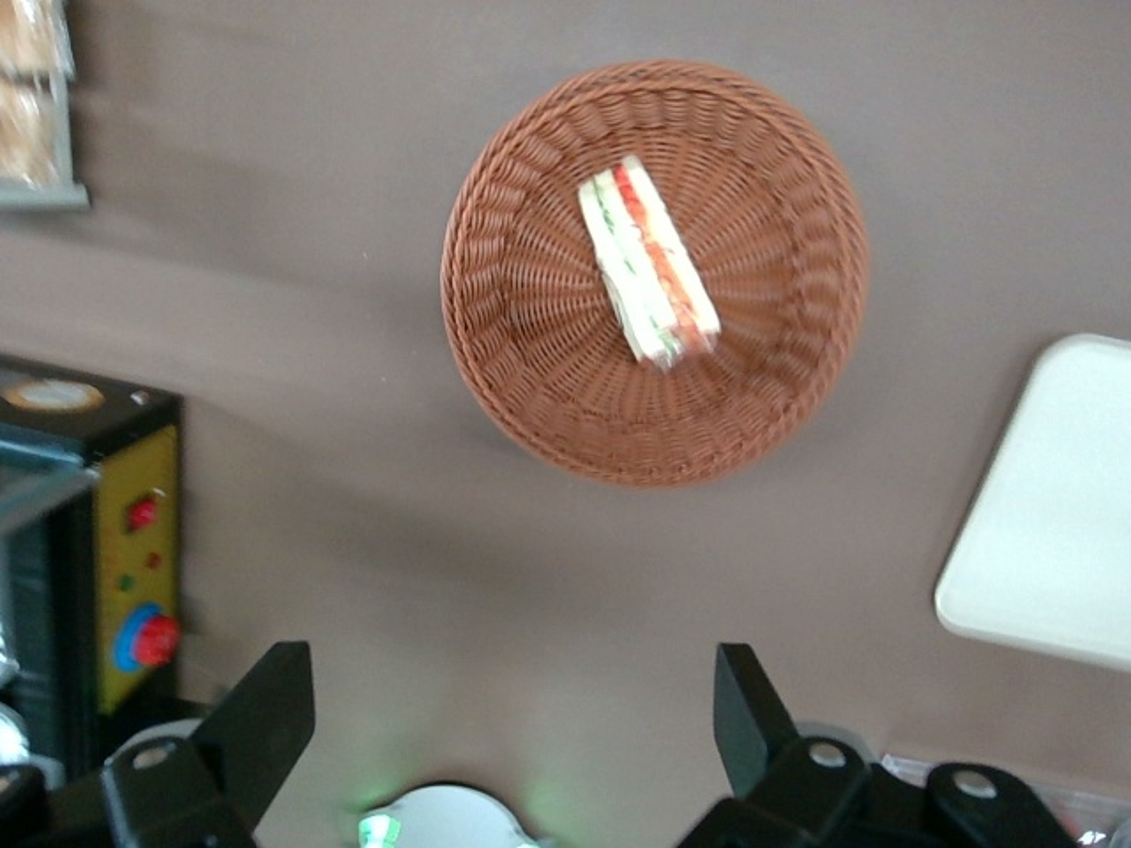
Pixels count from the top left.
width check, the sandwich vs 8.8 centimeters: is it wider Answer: No
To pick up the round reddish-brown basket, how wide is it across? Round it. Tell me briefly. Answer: Maybe 29 centimeters.
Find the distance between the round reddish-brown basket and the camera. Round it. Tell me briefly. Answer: Depth: 54 centimeters.
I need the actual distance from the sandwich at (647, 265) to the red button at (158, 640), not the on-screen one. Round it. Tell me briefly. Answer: 52 centimeters
